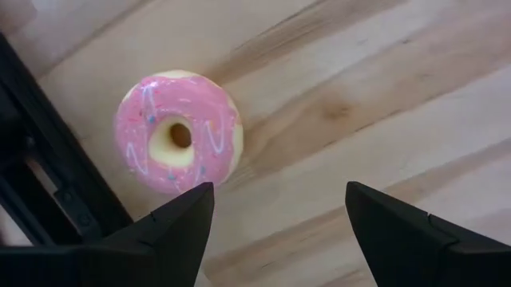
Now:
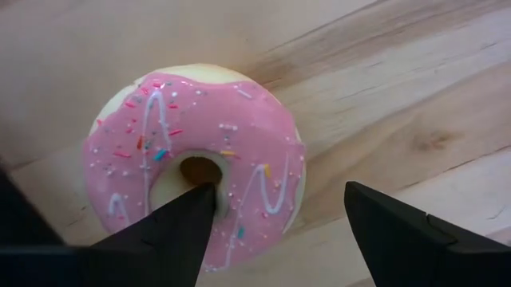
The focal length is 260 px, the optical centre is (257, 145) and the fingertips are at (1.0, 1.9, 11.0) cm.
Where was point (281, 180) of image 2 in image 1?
[220, 130]
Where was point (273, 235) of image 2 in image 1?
[222, 169]
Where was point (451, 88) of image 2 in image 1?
[342, 72]
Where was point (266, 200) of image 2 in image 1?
[214, 144]
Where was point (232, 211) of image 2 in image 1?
[196, 154]
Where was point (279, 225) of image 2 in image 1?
[224, 161]
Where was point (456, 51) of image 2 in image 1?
[341, 47]
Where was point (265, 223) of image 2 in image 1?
[216, 161]
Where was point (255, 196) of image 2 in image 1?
[207, 142]
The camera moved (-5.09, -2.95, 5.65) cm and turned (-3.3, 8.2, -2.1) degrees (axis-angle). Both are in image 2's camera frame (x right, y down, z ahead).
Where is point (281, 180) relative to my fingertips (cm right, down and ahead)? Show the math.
Match in image 1: (220, 130)
Lens distortion: small
Corrected for the turn = (220, 130) rotated by (3.3, -8.2, 2.1) degrees = (182, 112)
Disparity in x = 182 − 281 = -99 px
Pixels from centre = 182 − 257 = -75 px
Depth = (focal length × move right − pixels from centre × move ahead) / disparity = (260 × (-5.09) − (-75) × 5.65) / (-99) = (-1323.4 − (-423.75)) / (-99) = -899.65 / (-99) = 9.1 cm
Right of the camera = (x − centre x) × depth / focal length = (281 − 257) × 9.1 / 260 = 0.8 cm
Down from the camera = (y − centre y) × depth / focal length = (180 − 145) × 9.1 / 260 = 1.2 cm
From the fingertips = (right, down, depth) − fingertips = (0.8, 1.2, 9.1) − (1.0, 1.9, 11.0) = (-0.2, -0.7, -1.9) cm
Would closing now pinch that exact spot? maybe
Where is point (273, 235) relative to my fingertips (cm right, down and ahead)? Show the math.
Match in image 1: (222, 169)
Lens distortion: small
Corrected for the turn = (222, 169) rotated by (3.3, -8.2, 2.1) degrees = (183, 152)
Disparity in x = 183 − 273 = -90 px
Pixels from centre = 183 − 257 = -74 px
Depth = (focal length × move right − pixels from centre × move ahead) / disparity = (260 × (-5.09) − (-74) × 5.65) / (-90) = (-1323.4 − (-418.1)) / (-90) = -905.3 / (-90) = 10.1 cm
Right of the camera = (x − centre x) × depth / focal length = (273 − 257) × 10.1 / 260 = 0.6 cm
Down from the camera = (y − centre y) × depth / focal length = (235 − 145) × 10.1 / 260 = 3.5 cm
From the fingertips = (right, down, depth) − fingertips = (0.6, 3.5, 10.1) − (1.0, 1.9, 11.0) = (-0.4, 1.6, -0.9) cm
Would closing now pinch that exact spot? maybe
